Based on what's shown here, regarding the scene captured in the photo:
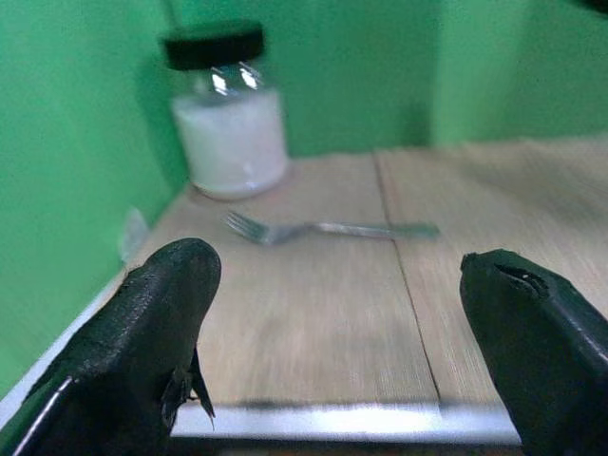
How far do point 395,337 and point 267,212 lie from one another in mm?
193

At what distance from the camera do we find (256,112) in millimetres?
379

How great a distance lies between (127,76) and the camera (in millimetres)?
345

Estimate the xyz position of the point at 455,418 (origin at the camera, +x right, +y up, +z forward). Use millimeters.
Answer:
(80, -103, 208)

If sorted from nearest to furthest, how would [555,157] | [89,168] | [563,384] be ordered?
[563,384] → [89,168] → [555,157]

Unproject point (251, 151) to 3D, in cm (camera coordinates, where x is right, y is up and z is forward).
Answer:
(-5.6, 7.6, 38.8)

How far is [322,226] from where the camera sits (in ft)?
1.186

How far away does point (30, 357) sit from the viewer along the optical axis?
0.827 feet

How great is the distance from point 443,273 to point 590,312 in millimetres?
236

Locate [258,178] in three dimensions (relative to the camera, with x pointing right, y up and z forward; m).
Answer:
(-0.050, 0.052, 0.404)

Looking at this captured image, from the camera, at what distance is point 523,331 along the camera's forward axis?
75 millimetres

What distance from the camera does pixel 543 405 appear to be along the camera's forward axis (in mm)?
69

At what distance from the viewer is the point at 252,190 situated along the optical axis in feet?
1.333

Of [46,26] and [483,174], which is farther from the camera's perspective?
[483,174]

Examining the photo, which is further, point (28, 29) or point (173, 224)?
point (173, 224)

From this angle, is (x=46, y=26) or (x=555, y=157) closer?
(x=46, y=26)

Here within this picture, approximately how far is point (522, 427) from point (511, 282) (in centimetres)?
2.8

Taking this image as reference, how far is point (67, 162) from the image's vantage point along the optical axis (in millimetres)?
281

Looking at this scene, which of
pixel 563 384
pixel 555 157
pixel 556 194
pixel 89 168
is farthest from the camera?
pixel 555 157

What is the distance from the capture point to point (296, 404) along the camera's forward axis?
224mm

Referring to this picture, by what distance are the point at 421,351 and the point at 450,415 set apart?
4.2cm

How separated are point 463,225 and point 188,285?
30.4 centimetres
